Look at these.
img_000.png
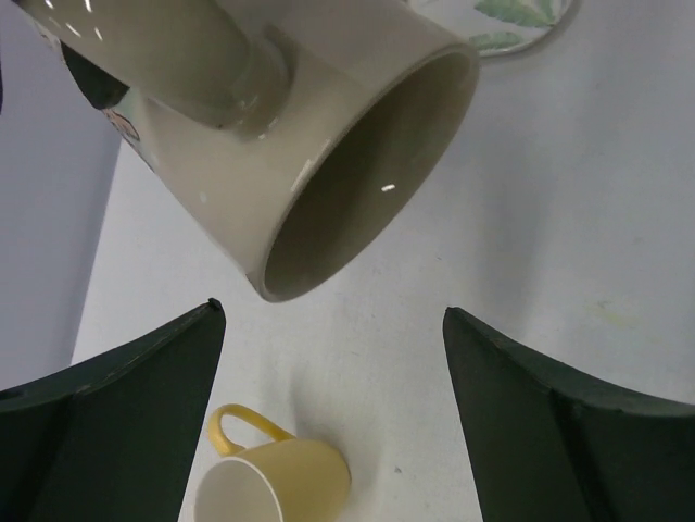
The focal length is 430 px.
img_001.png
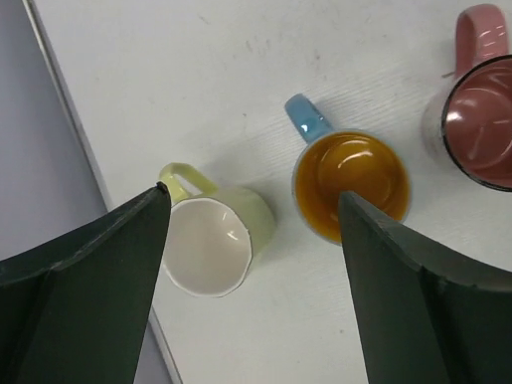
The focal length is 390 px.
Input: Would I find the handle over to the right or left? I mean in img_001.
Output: Right.
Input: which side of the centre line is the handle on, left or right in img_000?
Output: Left.
